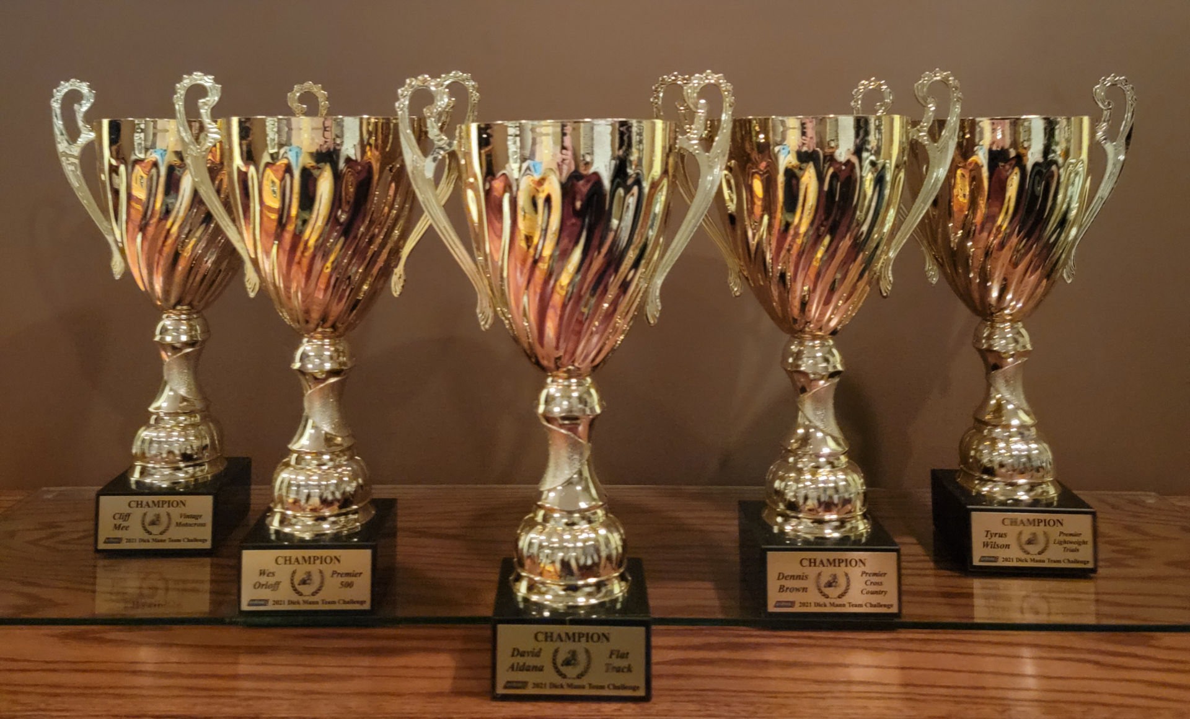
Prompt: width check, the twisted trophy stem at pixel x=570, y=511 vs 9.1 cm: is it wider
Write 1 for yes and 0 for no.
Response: 0

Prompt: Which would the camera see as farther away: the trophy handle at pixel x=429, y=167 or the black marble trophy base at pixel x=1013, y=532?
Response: The black marble trophy base

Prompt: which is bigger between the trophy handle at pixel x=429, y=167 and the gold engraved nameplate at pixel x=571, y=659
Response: The trophy handle

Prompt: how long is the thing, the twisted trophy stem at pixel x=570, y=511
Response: 15.9 cm

